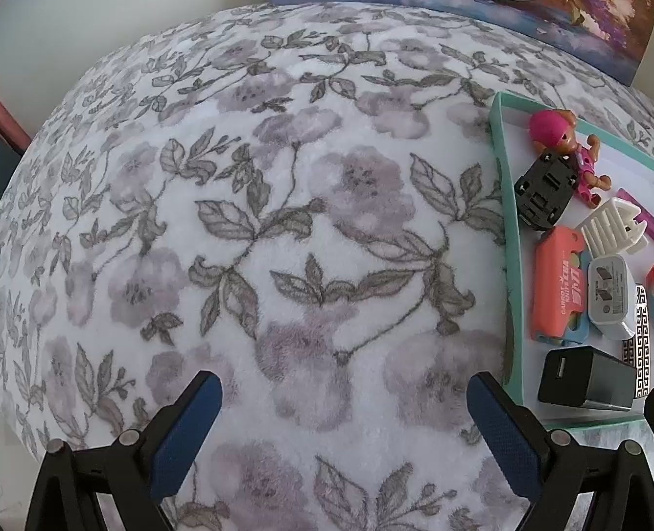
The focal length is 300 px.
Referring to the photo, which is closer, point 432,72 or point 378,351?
point 378,351

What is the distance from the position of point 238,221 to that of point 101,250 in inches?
5.32

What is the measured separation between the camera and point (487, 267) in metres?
0.162

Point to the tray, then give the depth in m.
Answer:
(508, 257), 0.154 m

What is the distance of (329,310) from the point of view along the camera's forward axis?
6.47 inches

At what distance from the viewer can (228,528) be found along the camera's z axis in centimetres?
12.2

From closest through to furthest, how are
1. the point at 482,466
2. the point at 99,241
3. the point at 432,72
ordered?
1. the point at 482,466
2. the point at 99,241
3. the point at 432,72

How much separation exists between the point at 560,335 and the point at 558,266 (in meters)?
0.039

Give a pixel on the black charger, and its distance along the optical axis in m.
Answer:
[586,386], 0.092 m

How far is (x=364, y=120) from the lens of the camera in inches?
8.34

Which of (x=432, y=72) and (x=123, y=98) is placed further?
(x=123, y=98)

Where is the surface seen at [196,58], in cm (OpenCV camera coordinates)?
(-17.4, -27.4, 29.8)

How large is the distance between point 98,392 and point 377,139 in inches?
11.05

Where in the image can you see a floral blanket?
(246,227)

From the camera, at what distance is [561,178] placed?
146 mm

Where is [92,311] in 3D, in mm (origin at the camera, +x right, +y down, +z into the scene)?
(-188, 32, 185)

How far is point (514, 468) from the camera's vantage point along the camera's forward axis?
2.32 inches

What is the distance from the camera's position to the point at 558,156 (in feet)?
0.507

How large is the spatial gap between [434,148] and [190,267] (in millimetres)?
188

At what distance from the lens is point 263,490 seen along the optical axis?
0.131m
